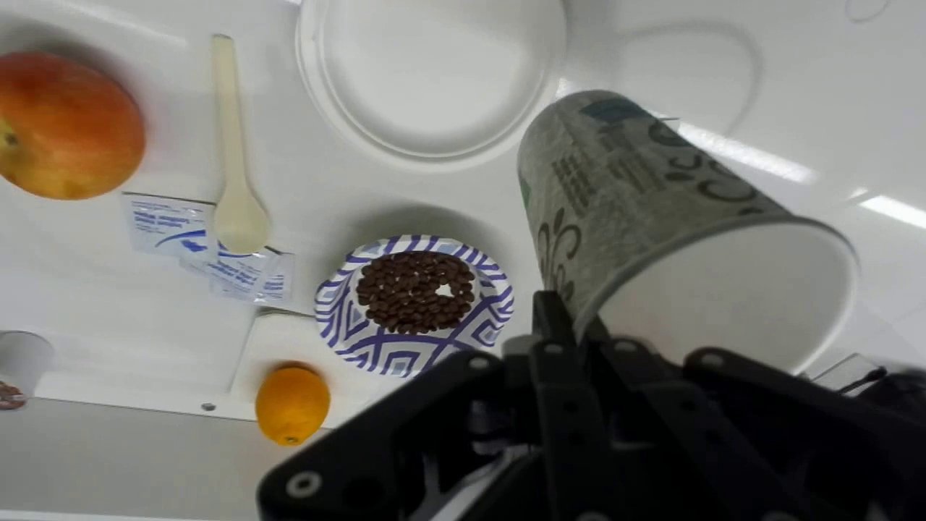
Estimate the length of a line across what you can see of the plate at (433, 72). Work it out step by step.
Physical span ≈ 14.2 cm
Opposite edges: (305, 82), (548, 82)
Span in pixels = 548 − 305 = 243 px
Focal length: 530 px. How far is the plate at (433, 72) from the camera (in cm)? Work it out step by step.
Distance = focal length × physical span ÷ span in pixels = 530 × 14.2 ÷ 243 = 31.0 cm
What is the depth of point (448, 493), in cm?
11.2
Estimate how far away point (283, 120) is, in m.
0.33
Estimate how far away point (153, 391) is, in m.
0.48
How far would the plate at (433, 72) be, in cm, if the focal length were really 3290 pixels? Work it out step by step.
Distance = focal length × physical span ÷ span in pixels = 3290 × 14.2 ÷ 243 = 192.3 cm
